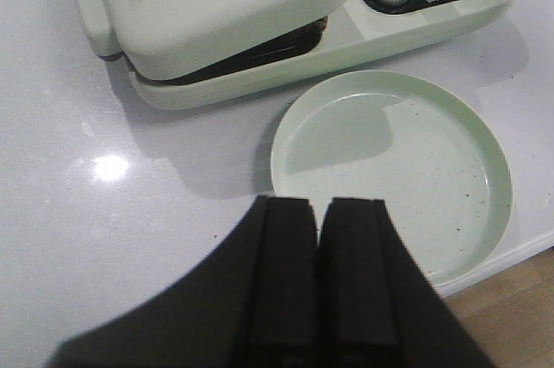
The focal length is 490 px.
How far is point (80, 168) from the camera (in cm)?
36.7
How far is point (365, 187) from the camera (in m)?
0.378
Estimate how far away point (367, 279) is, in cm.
8.3
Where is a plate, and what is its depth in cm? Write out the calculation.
Position in the image: (371, 134)
Edges: (290, 107), (506, 224)
Apparent size = √((506 - 290)² + (224 - 107)²) = 246 px
Actual size ≈ 18.5 cm
Depth = focal length · actual size / apparent size = 490 · 18.5 / 246 = 36.8 cm
